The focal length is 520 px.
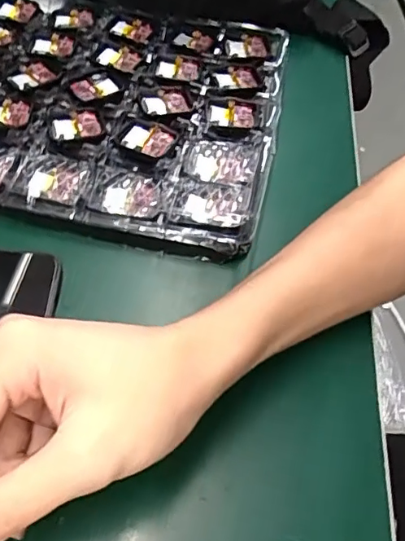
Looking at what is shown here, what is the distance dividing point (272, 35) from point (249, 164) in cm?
17.5

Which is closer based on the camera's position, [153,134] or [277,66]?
[153,134]

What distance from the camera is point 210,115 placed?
432mm

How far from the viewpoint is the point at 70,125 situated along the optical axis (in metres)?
0.403

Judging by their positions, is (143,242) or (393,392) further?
(393,392)

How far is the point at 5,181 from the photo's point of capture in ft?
1.184

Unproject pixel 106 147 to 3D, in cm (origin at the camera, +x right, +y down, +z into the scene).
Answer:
(-7.2, -9.2, 39.1)

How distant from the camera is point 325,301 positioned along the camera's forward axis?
28.7cm

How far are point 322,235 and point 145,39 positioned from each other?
286mm

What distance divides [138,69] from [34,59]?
92mm

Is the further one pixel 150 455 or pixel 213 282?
pixel 213 282

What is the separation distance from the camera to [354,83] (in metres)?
0.592

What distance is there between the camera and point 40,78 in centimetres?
43.4

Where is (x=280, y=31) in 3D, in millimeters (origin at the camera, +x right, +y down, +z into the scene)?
(71, -221, 495)

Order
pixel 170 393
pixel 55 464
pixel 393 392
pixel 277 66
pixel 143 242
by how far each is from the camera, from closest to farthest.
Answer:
pixel 55 464, pixel 170 393, pixel 143 242, pixel 277 66, pixel 393 392

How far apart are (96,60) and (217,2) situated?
0.145 metres

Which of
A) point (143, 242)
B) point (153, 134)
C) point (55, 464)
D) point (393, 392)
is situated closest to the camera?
point (55, 464)

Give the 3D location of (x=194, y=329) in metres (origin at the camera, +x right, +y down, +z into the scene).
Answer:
(-0.004, 0.028, 0.248)

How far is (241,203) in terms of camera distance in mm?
361

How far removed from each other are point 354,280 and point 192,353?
0.114 meters

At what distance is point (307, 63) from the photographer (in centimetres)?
55.1

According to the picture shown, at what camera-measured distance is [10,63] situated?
1.456ft

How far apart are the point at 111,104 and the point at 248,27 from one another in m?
0.166
